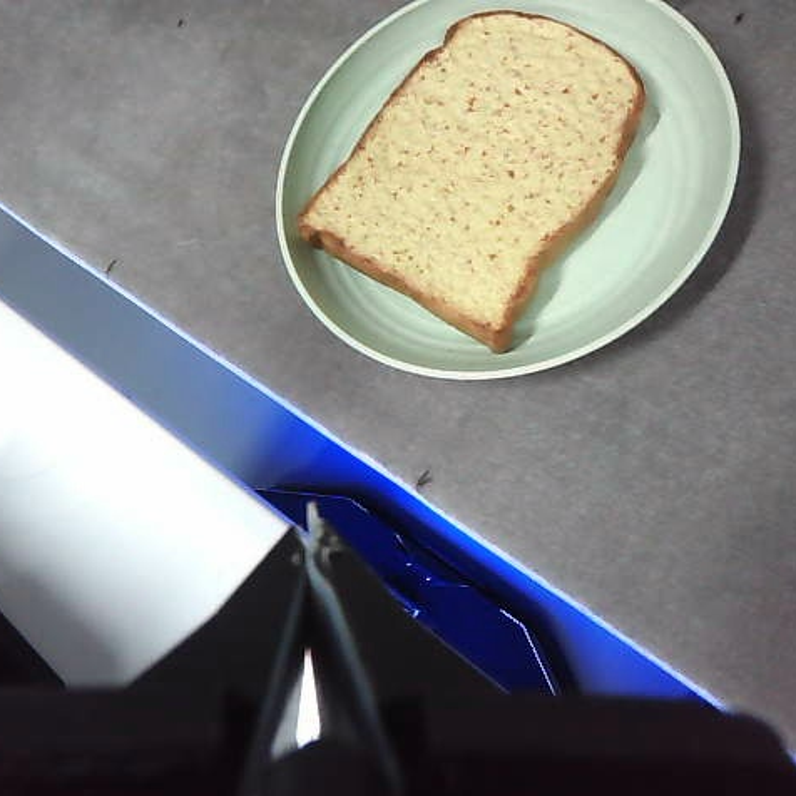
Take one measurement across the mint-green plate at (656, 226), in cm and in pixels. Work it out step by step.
True span ≈ 19.5 cm
Edges: (278, 189), (731, 189)
Apparent span = 731 - 278 = 453 px
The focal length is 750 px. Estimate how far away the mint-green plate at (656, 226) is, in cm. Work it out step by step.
Depth = focal length × true span / apparent span = 750 × 19.5 / 453 = 32.3 cm
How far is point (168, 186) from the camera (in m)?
0.42
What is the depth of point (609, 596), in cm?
29.5
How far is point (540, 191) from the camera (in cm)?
32.5
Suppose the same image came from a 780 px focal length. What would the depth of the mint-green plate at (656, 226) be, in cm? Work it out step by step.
Depth = focal length × true span / apparent span = 780 × 19.5 / 453 = 33.6 cm
